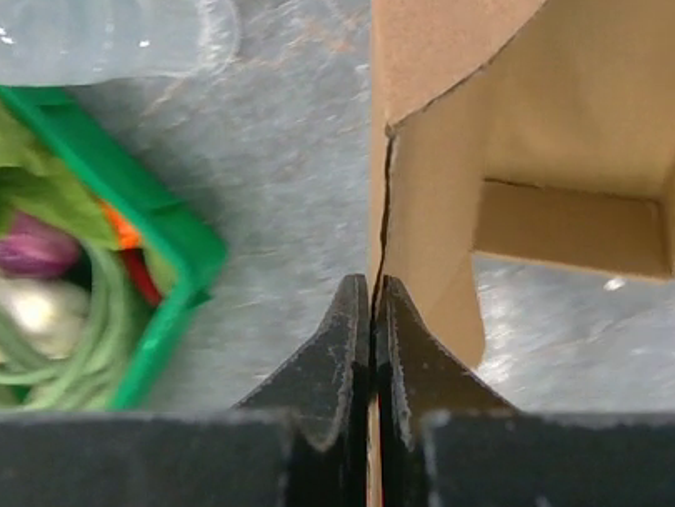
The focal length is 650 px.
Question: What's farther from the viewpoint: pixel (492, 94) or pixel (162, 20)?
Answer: Pixel (162, 20).

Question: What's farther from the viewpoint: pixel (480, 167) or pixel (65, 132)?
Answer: Pixel (65, 132).

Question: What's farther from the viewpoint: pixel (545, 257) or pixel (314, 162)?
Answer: Pixel (314, 162).

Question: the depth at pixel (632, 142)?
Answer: 27.9 cm.

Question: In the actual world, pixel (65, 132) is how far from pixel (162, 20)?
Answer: 14.6 cm.

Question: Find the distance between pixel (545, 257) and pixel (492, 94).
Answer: 8.0 cm.

